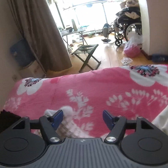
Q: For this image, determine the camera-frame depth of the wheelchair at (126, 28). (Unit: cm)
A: That's 125.5 cm.
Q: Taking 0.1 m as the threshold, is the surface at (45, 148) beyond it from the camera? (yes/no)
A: No
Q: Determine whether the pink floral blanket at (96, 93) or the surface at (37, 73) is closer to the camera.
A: That would be the pink floral blanket at (96, 93).
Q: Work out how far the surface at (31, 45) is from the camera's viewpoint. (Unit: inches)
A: Around 42.2 in.
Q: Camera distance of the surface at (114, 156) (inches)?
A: The depth is 1.6 in.
